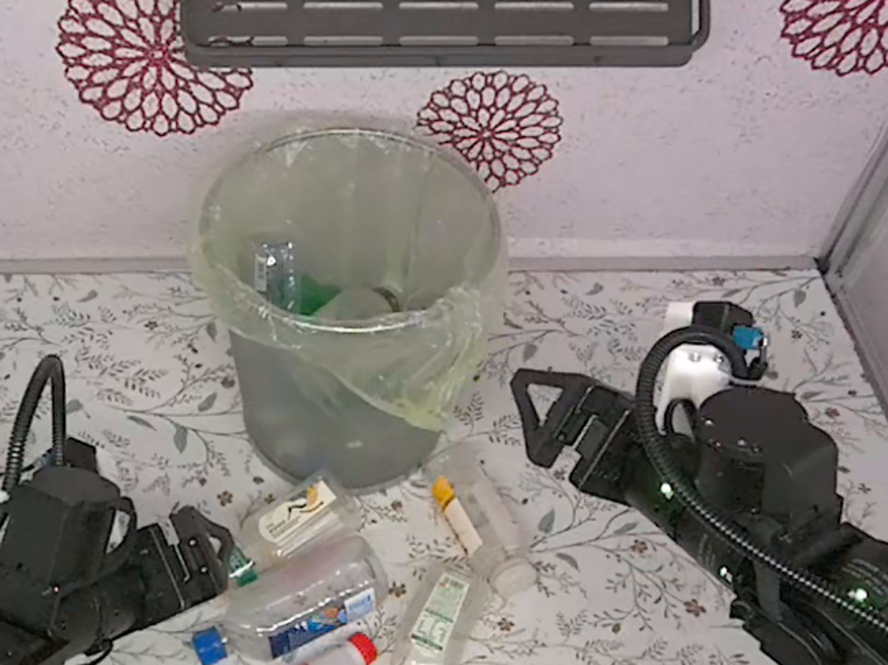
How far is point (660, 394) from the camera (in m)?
1.116
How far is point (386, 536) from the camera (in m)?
1.005
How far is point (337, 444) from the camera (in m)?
1.025
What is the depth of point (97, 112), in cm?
111.6
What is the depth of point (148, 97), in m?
1.102
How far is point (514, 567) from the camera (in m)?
0.939
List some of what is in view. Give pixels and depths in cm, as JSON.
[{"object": "clear bluish water bottle", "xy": [276, 263], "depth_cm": 93.7}, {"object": "green plastic bin liner", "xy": [373, 262], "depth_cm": 105.4}, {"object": "grey mesh waste bin", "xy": [351, 269], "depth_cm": 105.6}]
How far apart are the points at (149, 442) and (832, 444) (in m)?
0.711
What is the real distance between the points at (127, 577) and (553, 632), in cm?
42.9
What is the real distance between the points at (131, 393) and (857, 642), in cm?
78.0
